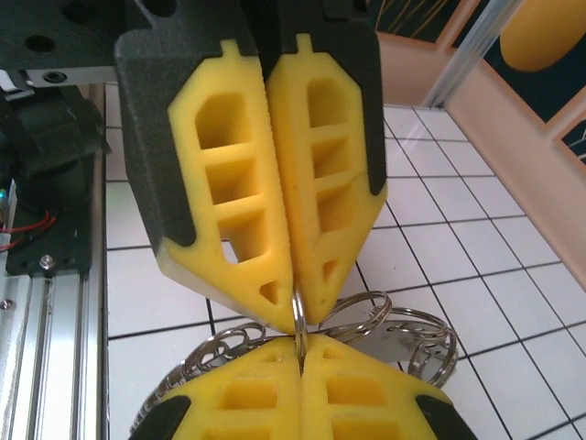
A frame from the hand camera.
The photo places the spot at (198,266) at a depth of 7.1 cm.
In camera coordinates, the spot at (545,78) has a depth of 66.8 cm.
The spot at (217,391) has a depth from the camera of 6.7 cm.
